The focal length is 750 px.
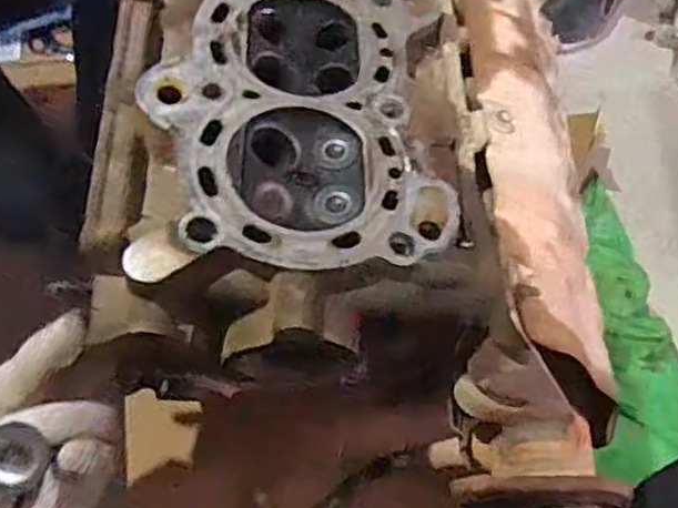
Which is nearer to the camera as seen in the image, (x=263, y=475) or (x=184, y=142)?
(x=184, y=142)

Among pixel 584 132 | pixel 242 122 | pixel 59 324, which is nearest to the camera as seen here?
pixel 59 324

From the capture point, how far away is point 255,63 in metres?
0.390

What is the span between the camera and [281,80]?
1.286ft

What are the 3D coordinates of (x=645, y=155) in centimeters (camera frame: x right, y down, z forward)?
(49.0, -15.7, 117.9)

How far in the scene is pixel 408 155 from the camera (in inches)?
14.66

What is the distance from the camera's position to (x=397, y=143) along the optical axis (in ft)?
1.231

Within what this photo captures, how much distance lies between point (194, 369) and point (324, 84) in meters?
0.163

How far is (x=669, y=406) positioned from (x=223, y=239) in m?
0.804

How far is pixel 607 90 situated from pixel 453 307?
3.287ft

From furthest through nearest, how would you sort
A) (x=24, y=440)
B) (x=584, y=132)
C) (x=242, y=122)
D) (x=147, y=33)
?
(x=584, y=132), (x=147, y=33), (x=242, y=122), (x=24, y=440)

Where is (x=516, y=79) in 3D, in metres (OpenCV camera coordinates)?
(0.101, -0.099, 0.421)

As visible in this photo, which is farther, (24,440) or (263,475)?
(263,475)

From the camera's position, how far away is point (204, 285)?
34.2 cm

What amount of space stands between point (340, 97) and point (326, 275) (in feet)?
0.345

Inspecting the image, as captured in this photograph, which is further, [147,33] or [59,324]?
[147,33]

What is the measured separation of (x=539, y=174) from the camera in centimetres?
39.8

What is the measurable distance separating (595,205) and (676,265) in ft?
0.500

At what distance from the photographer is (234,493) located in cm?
86.8

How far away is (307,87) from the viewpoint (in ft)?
1.289

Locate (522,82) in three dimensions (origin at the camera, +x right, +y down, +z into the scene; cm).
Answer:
(10.4, -9.7, 42.2)

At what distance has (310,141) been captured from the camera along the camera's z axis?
0.375 m

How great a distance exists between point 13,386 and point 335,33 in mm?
241
